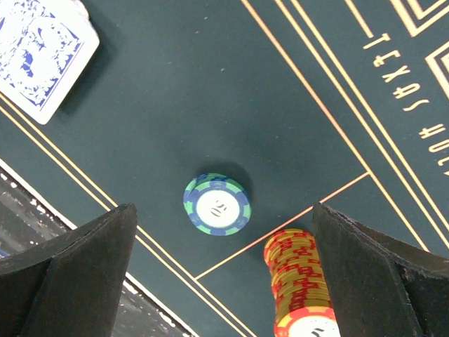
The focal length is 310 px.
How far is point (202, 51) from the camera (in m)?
0.169
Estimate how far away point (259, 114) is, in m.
0.180
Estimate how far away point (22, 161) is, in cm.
21.1
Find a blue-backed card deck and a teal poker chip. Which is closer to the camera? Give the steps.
Blue-backed card deck: pixel (24, 41), depth ~ 15.9 cm
Teal poker chip: pixel (217, 205), depth ~ 19.0 cm
Compare the depths: 15.9 < 19.0
Answer: blue-backed card deck
